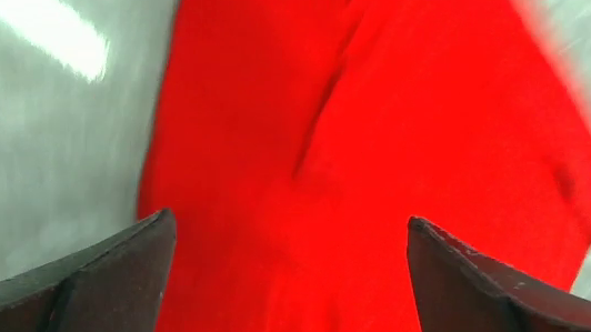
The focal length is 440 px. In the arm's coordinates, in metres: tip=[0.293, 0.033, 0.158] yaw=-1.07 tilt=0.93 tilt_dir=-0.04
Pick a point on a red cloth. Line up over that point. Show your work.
Red cloth: pixel (359, 86)
Going straight down, the gripper lands at: (164, 175)
Error right in the image ≈ 0.148 m
Error up in the image ≈ 0.063 m
Image right, in the arm's axes = (cos(yaw), sin(yaw)) = (cos(-1.07), sin(-1.07)) = (0.480, -0.877)
Image up, in the arm's axes = (-sin(yaw), cos(yaw)) = (0.877, 0.480)
Move = error right × image right + error up × image up = 0.148 × (0.480, -0.877) + 0.063 × (0.877, 0.480) = (0.126, -0.100) m
New position = tip + move = (0.293, 0.033) + (0.126, -0.100) = (0.419, -0.067) m
Distance to move = √(0.126² + (-0.100)²) = 0.161 m
Lined up already (within 0.02 m)? 0.161 ≥ 0.02, so no
